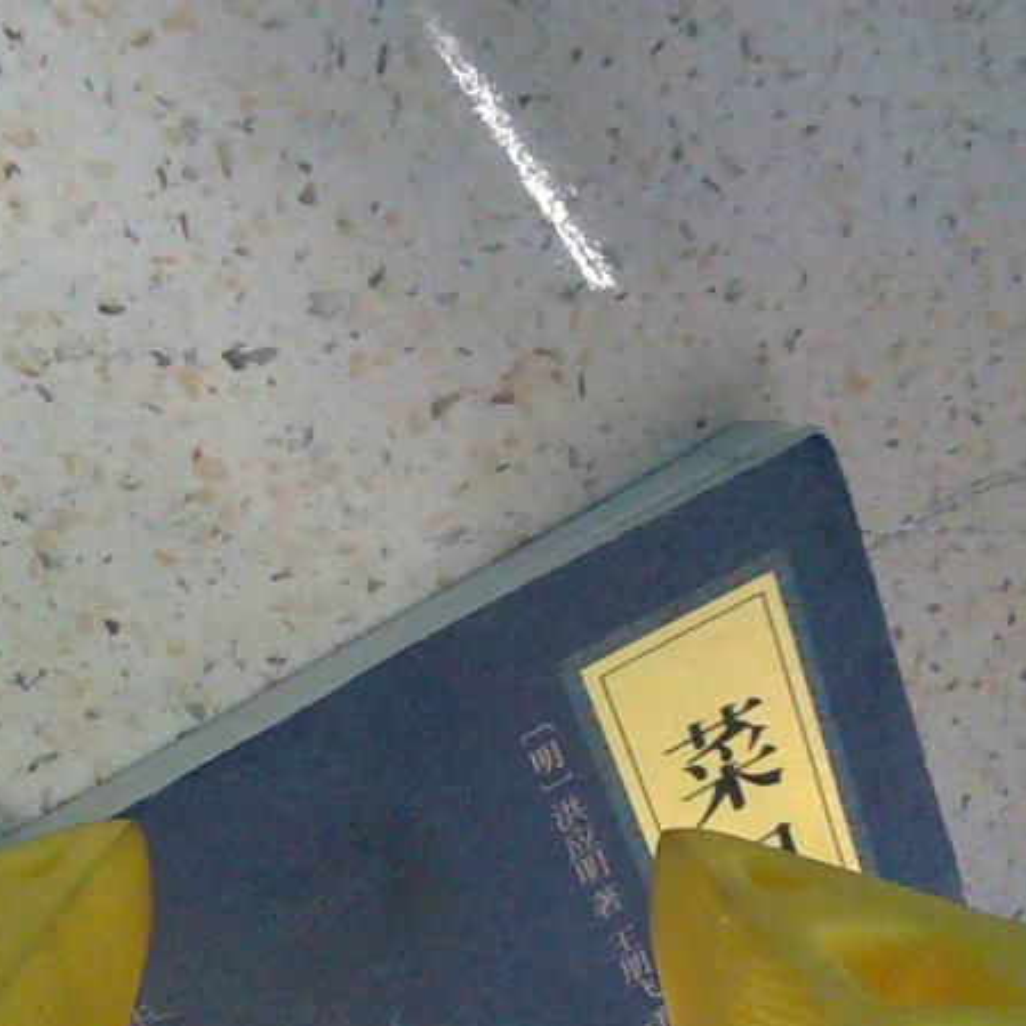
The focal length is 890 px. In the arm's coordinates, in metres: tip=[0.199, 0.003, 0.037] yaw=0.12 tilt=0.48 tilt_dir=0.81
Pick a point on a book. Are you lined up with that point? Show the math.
Book: pixel (403, 846)
Going straight down, the gripper lands at: (343, 800)
Offset right in the image ≈ 0.008 m
Offset up in the image ≈ -0.007 m
Image right, in the arm's axes = (cos(yaw), sin(yaw)) = (cos(0.12), sin(0.12)) = (0.993, 0.120)
Image up, in the arm's axes = (-sin(yaw), cos(yaw)) = (-0.120, 0.993)
Move = offset right × image right + offset up × image up = 0.008 × (0.993, 0.120) + (-0.007) × (-0.120, 0.993) = (0.009, -0.006) m
New position = tip + move = (0.199, 0.003) + (0.009, -0.006) = (0.208, -0.003) m
Length of the move = √(0.009² + (-0.006)²) = 0.011 m
Lined up (within 0.02 m)? 0.011 < 0.02, so yes
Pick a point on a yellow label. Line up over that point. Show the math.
Yellow label: pixel (702, 702)
Going straight down, the gripper lands at: (343, 800)
Offset right in the image ≈ 0.050 m
Offset up in the image ≈ 0.008 m
Image right, in the arm's axes = (cos(yaw), sin(yaw)) = (cos(0.12), sin(0.12)) = (0.993, 0.120)
Image up, in the arm's axes = (-sin(yaw), cos(yaw)) = (-0.120, 0.993)
Move = offset right × image right + offset up × image up = 0.050 × (0.993, 0.120) + 0.008 × (-0.120, 0.993) = (0.049, 0.014) m
New position = tip + move = (0.199, 0.003) + (0.049, 0.014) = (0.248, 0.017) m
Length of the move = √(0.049² + 0.014²) = 0.051 m
Lined up before moving (within 0.02 m)? 0.051 ≥ 0.02, so no
